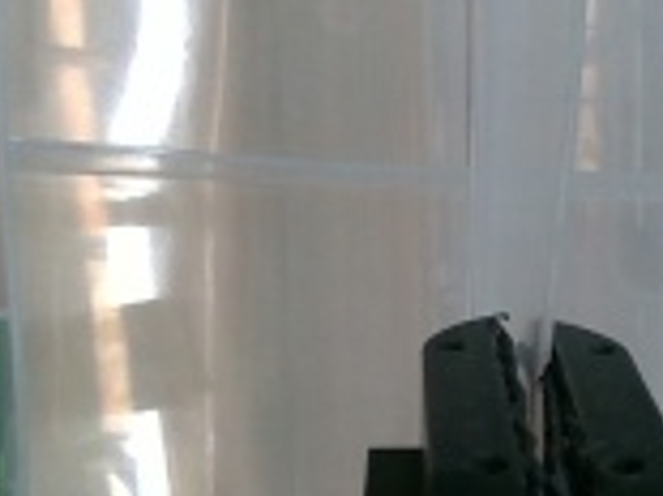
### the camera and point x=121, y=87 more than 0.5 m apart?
No.

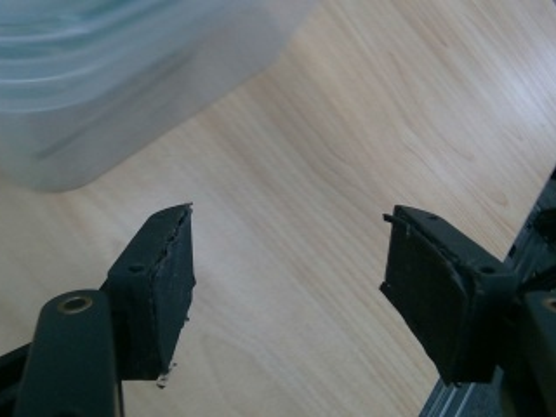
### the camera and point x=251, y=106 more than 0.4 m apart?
No.

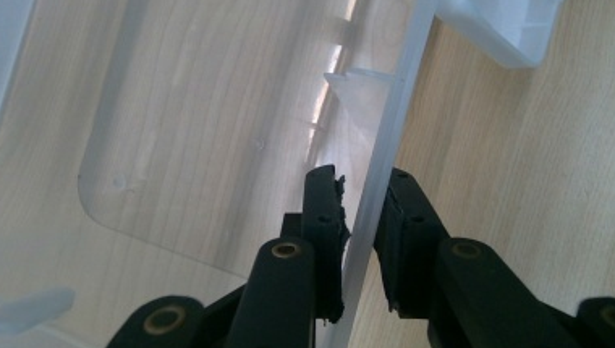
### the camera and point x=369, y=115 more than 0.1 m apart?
Yes.

